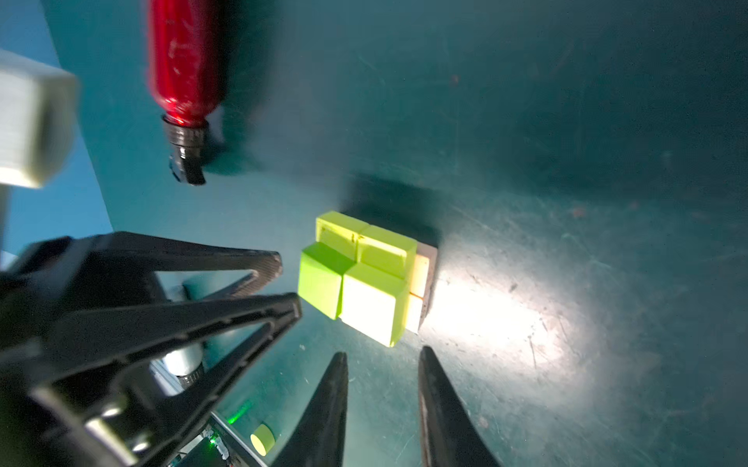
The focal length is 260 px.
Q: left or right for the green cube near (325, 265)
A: Left
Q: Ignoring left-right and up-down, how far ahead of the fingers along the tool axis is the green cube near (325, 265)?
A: 0.054 metres
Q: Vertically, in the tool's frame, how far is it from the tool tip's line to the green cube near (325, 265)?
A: Up 0.001 metres
